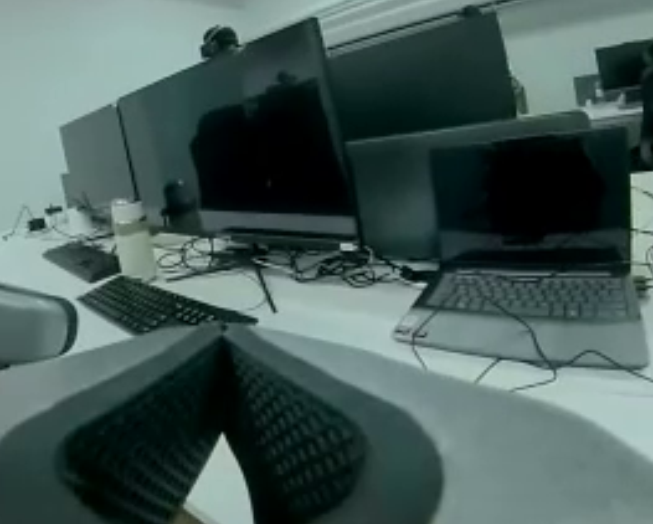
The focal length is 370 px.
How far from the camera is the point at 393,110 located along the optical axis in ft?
2.715

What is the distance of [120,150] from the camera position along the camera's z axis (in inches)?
34.15

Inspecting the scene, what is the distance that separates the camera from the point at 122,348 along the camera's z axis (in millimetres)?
90

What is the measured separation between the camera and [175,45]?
2.845 metres

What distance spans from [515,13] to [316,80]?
3333 millimetres

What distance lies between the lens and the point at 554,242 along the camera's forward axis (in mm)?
588

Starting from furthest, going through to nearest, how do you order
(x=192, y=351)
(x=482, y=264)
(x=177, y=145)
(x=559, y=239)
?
(x=177, y=145) → (x=482, y=264) → (x=559, y=239) → (x=192, y=351)

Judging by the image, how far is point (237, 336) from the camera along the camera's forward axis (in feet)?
0.353

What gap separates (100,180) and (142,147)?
0.347m

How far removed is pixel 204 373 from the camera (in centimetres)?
10.3

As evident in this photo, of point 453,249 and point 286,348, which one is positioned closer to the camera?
point 286,348

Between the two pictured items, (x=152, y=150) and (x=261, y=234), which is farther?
(x=152, y=150)

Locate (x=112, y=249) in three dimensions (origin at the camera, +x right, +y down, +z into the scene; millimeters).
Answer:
(-644, -10, 1041)

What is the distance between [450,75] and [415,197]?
11.46 inches

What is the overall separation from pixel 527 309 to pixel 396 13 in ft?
10.648

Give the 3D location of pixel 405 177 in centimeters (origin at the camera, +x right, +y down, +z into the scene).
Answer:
(15.0, -15.0, 69.9)

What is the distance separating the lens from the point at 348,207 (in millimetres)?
574

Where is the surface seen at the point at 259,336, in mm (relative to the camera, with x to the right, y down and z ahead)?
(-18, 22, 109)

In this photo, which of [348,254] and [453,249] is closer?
[453,249]

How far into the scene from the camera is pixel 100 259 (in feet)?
3.104

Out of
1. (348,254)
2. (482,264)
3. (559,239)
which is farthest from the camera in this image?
(348,254)

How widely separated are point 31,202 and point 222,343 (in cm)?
261.3

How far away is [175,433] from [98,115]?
109.6 centimetres
